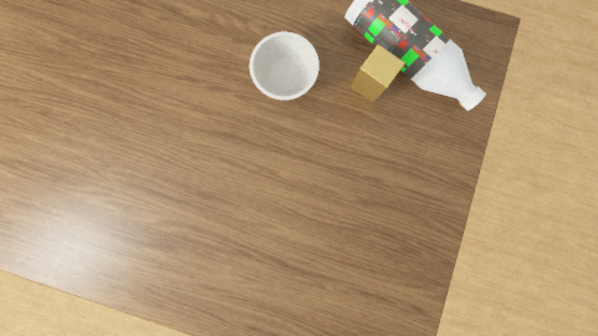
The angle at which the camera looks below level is 89 deg.
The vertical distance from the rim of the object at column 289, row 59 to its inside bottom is 1.7 inches.
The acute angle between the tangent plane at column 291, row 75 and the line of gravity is 90 deg.
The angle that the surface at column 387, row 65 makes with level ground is 0 deg.
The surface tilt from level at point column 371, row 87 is 90 deg.
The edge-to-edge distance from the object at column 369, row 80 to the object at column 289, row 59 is 1.8 inches.
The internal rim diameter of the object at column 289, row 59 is 3.1 inches.
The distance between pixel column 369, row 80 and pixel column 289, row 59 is 5.2 inches.
